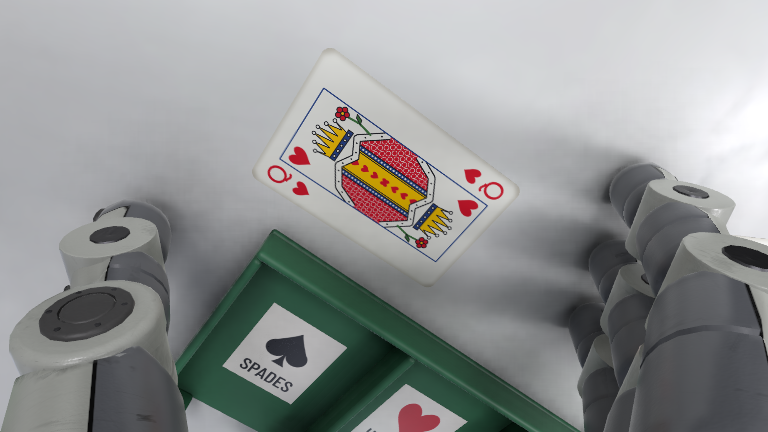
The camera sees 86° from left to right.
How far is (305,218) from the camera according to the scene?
0.550 ft

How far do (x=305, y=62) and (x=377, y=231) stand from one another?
69 millimetres

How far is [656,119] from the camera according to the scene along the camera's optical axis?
14.3cm

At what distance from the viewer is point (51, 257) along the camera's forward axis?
0.602 feet

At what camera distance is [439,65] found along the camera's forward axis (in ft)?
0.458

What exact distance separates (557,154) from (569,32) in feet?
0.134

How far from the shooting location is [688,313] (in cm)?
6.9

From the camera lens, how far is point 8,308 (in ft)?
0.650

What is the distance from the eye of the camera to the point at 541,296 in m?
0.177

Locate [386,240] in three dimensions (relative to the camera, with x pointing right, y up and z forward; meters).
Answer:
(0.001, -0.010, 0.169)

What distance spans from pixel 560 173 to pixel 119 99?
16.5 centimetres

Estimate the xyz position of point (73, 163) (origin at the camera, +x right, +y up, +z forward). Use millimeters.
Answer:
(-123, 21, 163)

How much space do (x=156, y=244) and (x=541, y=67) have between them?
13.8 centimetres

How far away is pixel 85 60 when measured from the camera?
5.73 inches

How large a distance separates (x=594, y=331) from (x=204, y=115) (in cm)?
16.7

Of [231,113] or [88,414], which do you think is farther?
[231,113]

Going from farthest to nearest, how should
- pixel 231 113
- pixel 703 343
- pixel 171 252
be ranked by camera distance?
pixel 171 252 > pixel 231 113 > pixel 703 343

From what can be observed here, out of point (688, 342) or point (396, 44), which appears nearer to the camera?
point (688, 342)

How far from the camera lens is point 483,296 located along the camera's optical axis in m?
0.179

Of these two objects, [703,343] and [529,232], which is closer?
[703,343]

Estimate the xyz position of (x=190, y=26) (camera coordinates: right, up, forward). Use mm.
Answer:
(-65, 64, 139)

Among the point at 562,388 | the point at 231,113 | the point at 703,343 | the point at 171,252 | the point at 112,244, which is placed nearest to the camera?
the point at 703,343

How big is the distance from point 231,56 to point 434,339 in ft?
0.460
